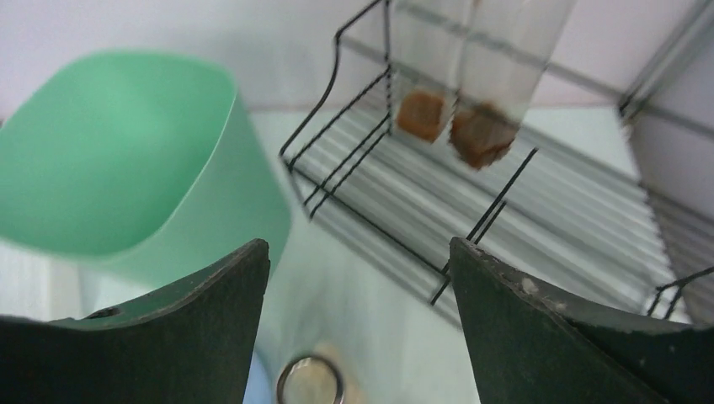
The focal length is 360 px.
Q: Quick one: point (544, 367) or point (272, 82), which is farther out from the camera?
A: Point (272, 82).
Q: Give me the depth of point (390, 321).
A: 46.8 cm.
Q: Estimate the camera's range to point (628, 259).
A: 47.6 cm.
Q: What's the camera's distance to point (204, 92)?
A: 38.7 cm.
